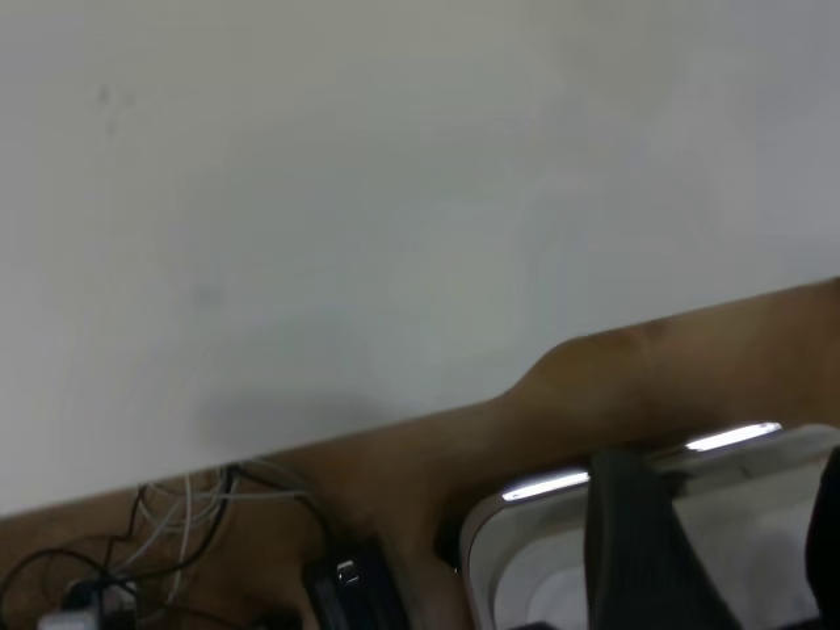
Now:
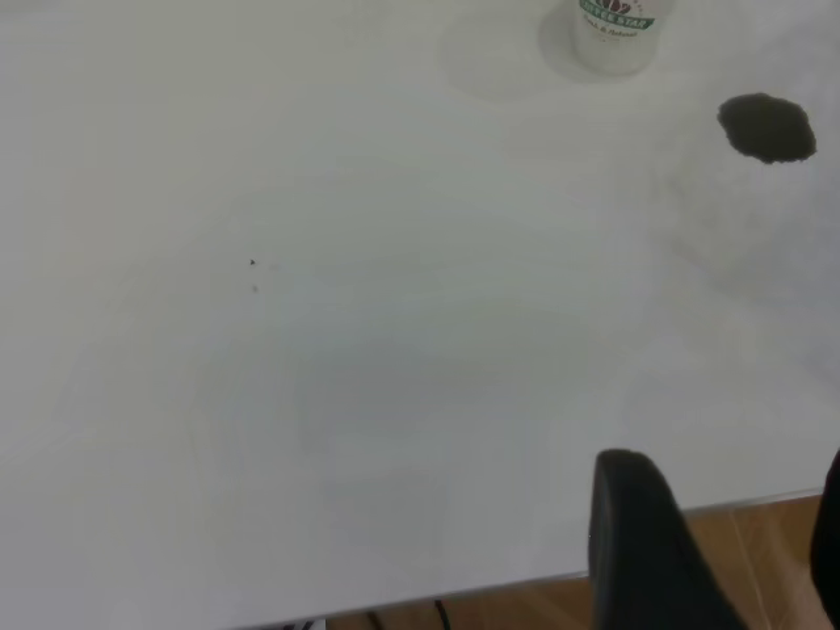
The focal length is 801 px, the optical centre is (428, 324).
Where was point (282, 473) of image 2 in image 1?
[174, 331]
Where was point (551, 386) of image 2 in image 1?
[446, 221]
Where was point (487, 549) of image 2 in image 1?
[388, 390]
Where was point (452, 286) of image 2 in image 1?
[335, 109]
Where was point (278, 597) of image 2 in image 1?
[189, 452]
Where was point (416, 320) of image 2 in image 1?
[299, 152]
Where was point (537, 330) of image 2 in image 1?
[430, 158]
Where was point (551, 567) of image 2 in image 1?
[448, 402]
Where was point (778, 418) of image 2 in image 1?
[665, 240]
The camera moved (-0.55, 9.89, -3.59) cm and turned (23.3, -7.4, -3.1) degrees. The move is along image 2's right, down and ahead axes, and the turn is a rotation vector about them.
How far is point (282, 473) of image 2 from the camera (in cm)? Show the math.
Same point in image 1: (174, 331)
Lens distortion: small
Without the rotation = (174, 331) rotated by (-23.3, 7.4, 3.1) degrees = (259, 659)
Disparity in y = 659 - 473 = 186 px
Pixels from centre = 659 - 324 = 335 px
Depth = (focal length · move down - pixels from centre · move ahead) / disparity = (801 · 9.89 - 335 · (-3.59)) / 186 = (7921.89 - (-1202.65)) / 186 = 9124.54 / 186 = 49.1 cm
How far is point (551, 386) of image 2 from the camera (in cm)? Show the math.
Same point in image 1: (446, 221)
Lens distortion: small
Without the rotation = (446, 221) rotated by (-23.3, 7.4, 3.1) degrees = (551, 559)
Disparity in y = 559 - 386 = 173 px
Pixels from centre = 559 - 324 = 235 px
Depth = (focal length · move down - pixels from centre · move ahead) / disparity = (801 · 9.89 - 235 · (-3.59)) / 173 = (7921.89 - (-843.65)) / 173 = 8765.54 / 173 = 50.7 cm
